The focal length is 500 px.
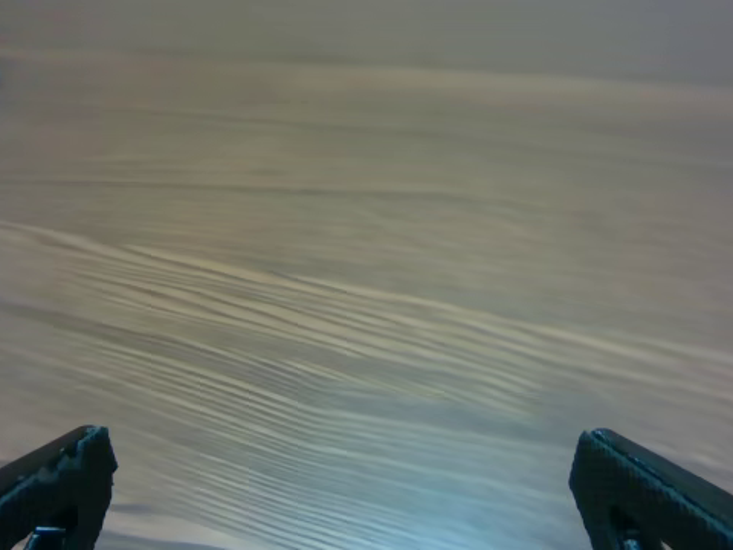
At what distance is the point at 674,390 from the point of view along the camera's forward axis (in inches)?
10.49

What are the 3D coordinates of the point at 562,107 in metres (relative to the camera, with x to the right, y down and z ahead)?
(0.195, -0.167, 0.501)

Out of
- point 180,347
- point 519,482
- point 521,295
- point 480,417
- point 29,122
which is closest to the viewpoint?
point 519,482

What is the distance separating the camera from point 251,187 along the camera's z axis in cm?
41.8

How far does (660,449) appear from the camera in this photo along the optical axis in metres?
0.24

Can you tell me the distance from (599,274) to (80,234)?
38.2cm

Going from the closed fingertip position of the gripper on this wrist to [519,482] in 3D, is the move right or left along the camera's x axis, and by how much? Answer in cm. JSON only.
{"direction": "right", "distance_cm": 7.6}

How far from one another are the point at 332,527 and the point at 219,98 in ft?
1.56

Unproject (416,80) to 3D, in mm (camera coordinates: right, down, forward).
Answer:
(55, -220, 561)

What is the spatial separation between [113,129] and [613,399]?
0.51m

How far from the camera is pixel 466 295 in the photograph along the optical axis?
321 millimetres

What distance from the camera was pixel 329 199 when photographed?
401mm

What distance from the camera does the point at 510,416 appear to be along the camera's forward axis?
25.8 centimetres

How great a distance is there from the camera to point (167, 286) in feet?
1.09

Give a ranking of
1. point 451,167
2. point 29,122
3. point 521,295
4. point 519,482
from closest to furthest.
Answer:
point 519,482 → point 521,295 → point 451,167 → point 29,122

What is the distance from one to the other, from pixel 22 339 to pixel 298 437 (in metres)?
0.20

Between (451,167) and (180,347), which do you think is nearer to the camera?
(180,347)

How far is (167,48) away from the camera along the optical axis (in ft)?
2.19

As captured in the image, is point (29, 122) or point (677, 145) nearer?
point (677, 145)

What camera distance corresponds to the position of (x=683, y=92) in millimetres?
515

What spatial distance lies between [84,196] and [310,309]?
0.25 metres

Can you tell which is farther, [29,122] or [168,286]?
[29,122]

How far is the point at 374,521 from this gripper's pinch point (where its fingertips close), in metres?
0.15

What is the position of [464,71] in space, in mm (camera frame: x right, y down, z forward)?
(113, -236, 576)

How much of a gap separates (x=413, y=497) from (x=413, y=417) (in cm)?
4.1

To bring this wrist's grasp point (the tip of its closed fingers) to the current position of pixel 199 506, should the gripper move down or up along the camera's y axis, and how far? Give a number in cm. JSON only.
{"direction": "down", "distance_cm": 7.4}

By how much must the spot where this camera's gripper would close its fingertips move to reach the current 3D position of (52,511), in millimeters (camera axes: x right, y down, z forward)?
(-44, 3, -20)
